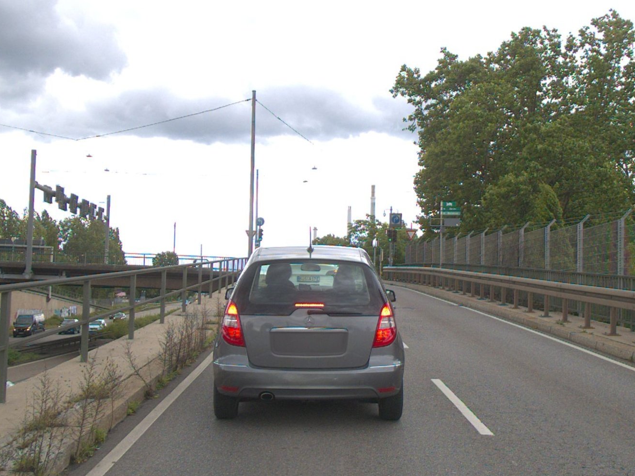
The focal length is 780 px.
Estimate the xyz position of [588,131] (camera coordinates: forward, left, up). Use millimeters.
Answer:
(41006, -14415, 5408)

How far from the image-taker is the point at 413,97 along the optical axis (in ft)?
156

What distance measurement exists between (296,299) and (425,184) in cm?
3865

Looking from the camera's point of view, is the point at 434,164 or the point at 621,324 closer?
the point at 621,324

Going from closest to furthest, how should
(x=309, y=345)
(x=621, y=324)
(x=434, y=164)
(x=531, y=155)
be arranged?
(x=309, y=345)
(x=621, y=324)
(x=531, y=155)
(x=434, y=164)

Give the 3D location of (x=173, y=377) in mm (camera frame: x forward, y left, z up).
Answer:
(9222, 1710, -1575)

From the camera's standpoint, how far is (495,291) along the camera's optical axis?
23228 mm

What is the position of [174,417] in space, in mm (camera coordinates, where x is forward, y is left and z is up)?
(7151, 1313, -1570)

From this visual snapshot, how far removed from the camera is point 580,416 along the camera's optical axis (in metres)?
7.47

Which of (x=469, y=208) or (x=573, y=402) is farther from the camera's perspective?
(x=469, y=208)

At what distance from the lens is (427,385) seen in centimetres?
904

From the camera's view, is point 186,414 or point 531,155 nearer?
point 186,414

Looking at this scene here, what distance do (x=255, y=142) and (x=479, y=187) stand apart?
19123mm

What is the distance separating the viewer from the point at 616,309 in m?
13.9

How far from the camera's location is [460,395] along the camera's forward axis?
27.9ft

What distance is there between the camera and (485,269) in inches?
1064

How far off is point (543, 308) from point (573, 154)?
49.3 ft

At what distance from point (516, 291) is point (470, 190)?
1831 cm

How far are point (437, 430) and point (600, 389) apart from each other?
121 inches

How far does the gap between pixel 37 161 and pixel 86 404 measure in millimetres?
53587

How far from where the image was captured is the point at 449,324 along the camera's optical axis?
17.0 meters

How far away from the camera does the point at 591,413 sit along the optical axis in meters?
7.54

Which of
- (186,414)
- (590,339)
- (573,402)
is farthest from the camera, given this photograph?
(590,339)
